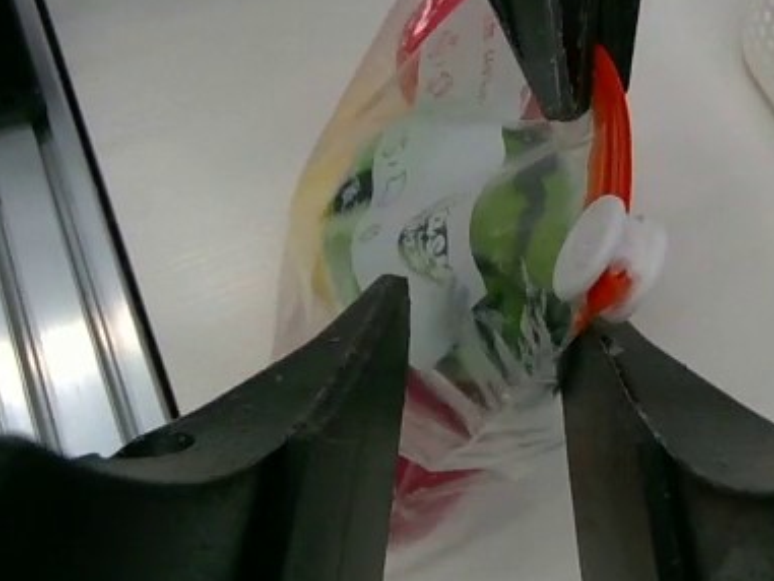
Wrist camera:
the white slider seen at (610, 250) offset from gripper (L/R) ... Right by 2 centimeters.
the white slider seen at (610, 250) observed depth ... 12 centimeters.
